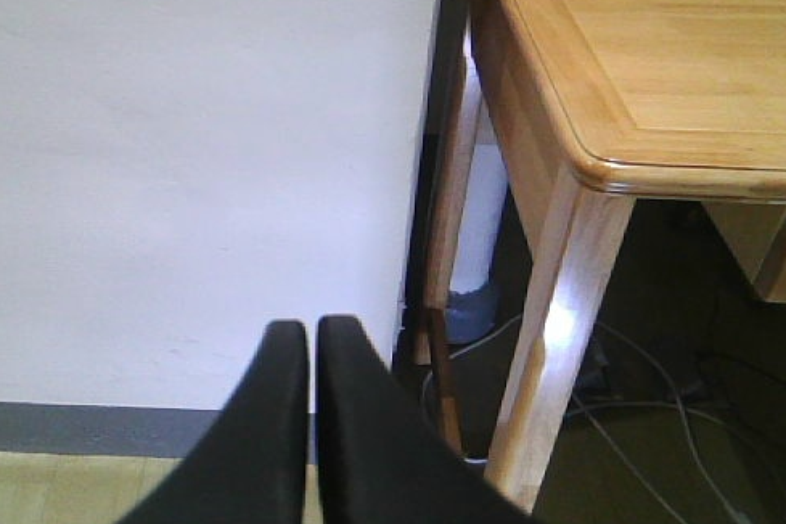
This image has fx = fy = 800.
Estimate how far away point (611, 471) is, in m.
1.184
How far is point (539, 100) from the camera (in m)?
0.585
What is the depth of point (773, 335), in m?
1.412
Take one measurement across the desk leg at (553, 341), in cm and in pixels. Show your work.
Real size ≈ 4.8 cm
Edge pixels: (521, 331), (582, 351)
Apparent size = sqrt((582 - 521)^2 + (351 - 331)^2) = 64 px
